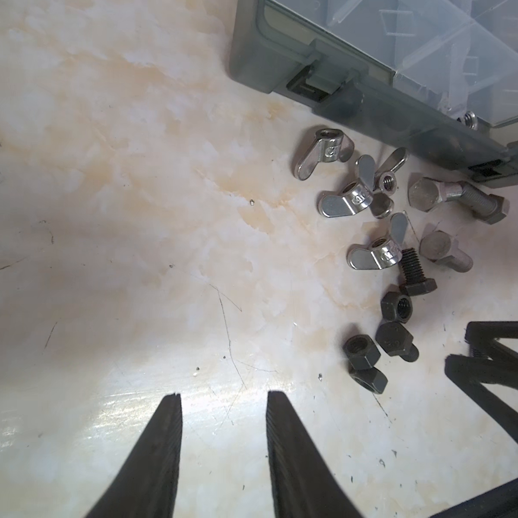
TCP approach distance the small black hex nut at (396, 304) (centimeters) ... 11
approach-axis distance from the fingertips to the black bolt at (420, 285) (centimeters) ... 12
the black bolt at (420, 285) lateral offset from the fingertips (centimeters) ... right: 15
